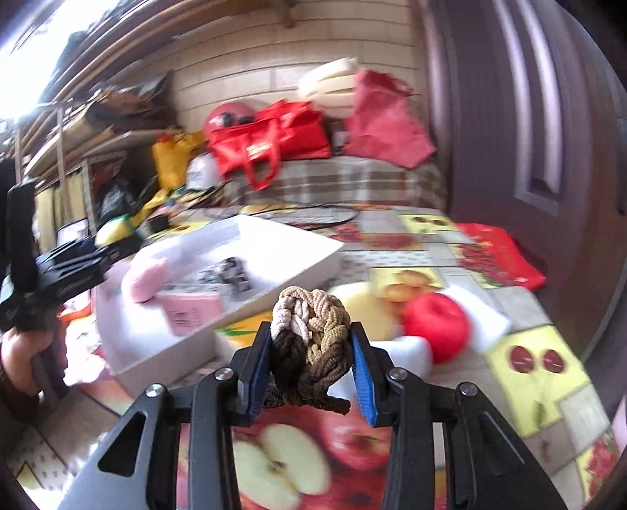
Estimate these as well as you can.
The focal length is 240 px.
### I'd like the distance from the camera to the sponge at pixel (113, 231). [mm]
About 174 millimeters.

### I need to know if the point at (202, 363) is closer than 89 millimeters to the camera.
nope

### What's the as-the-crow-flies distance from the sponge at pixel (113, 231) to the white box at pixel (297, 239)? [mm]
About 254 millimeters.

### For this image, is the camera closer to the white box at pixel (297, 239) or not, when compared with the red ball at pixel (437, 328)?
nope

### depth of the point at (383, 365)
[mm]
It's roughly 82 millimeters from the lens.

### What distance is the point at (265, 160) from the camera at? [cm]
70.9 centimeters from the camera.

